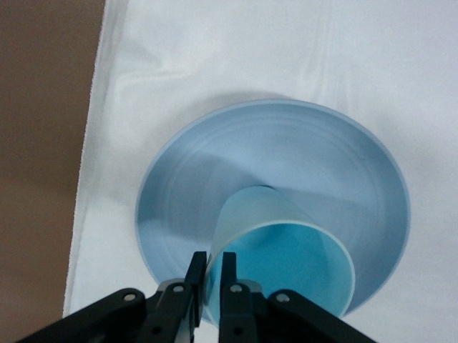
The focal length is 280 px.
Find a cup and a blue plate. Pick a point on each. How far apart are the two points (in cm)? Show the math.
Cup: at (283, 250), depth ≈ 20.4 cm
Blue plate: at (299, 148), depth ≈ 20.0 cm
Gap in the image plane ≈ 7.6 cm
Depth gap = 20.4 − 20.0 = 0.4 cm
Distance = √(gap in the image plane² + depth gap²) = √(7.6² + 0.4²) = 7.6 cm
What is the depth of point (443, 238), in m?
0.23
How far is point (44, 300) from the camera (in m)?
0.27
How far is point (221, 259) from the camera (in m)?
0.16
